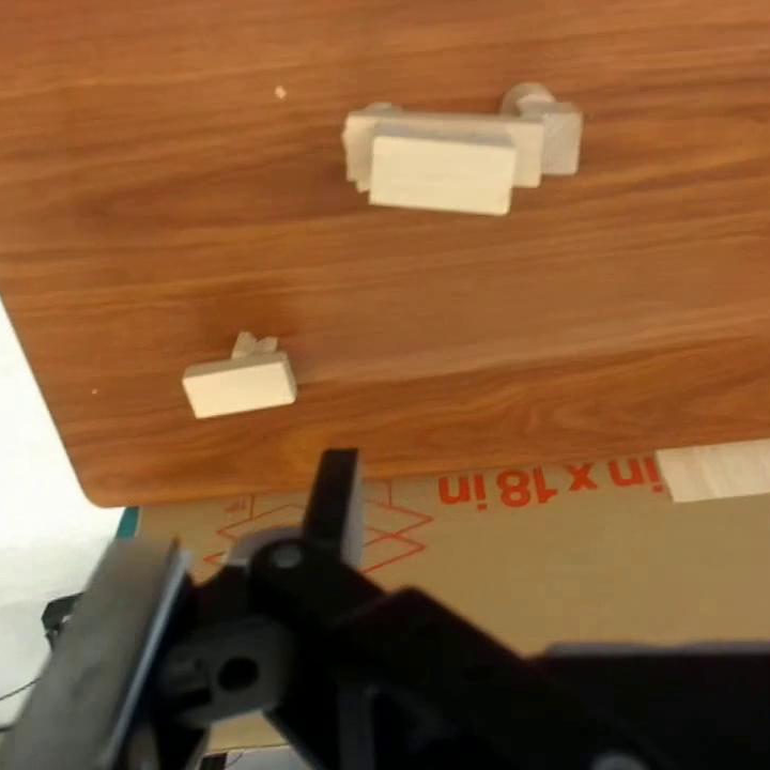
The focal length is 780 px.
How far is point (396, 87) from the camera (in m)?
0.406
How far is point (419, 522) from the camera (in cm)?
53.1
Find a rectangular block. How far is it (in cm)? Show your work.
Location: (245, 383)
Edge pixels: (186, 394), (292, 375)
Size in the image = √((292 - 186)² + (394 - 375)²) = 108 px
Real size ≈ 6.2 cm
Depth = focal length · real size / size in the image = 780 · 6.2 / 108 = 44.8 cm
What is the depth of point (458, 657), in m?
0.086
